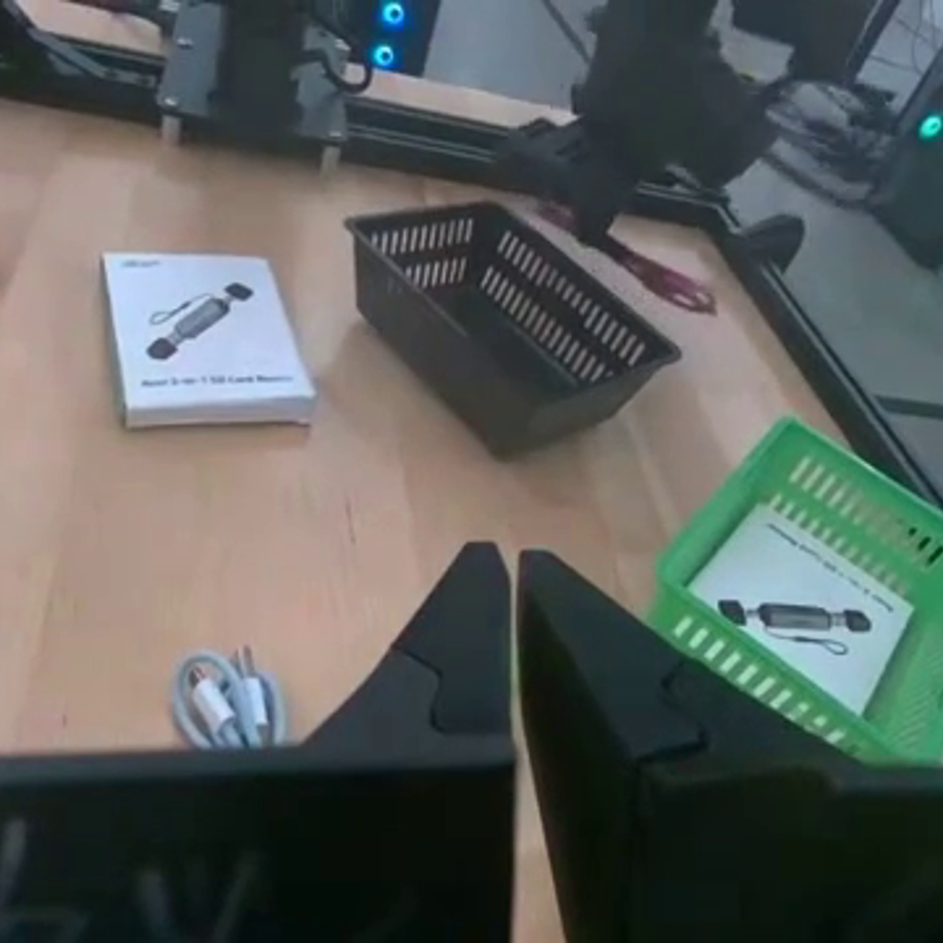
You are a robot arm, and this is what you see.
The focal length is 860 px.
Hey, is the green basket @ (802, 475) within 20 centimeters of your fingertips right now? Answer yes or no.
No.
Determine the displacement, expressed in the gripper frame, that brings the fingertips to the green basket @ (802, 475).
Right: 16.6 centimeters, down: 9.3 centimeters and forward: 29.5 centimeters.
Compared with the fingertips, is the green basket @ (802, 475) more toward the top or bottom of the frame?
Top.
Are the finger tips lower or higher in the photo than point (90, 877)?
Higher.
